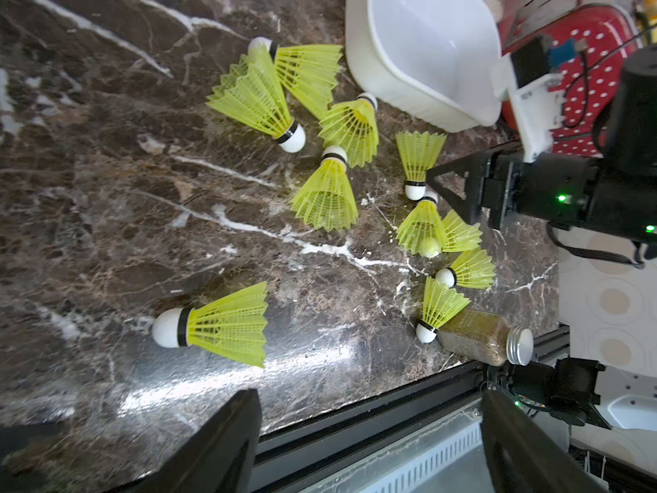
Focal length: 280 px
Prompt: whats the distance gripper tips -> the single shuttlecock
Give it in mm. A rough figure will do. Digits only.
Response: 149

